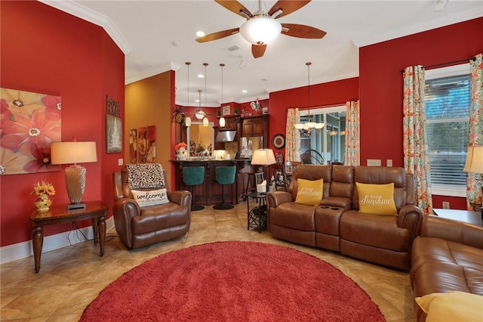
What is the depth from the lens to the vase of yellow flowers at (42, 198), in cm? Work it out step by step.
Edges: (43, 181), (43, 212)
True span across the line of sight ≈ 36.0 cm
Span in the image = 212 - 181 = 31 px
Focal length ≈ 230 px
Distance = focal length * true span / span in the image = 230 * 36.0 / 31 = 267.1 cm
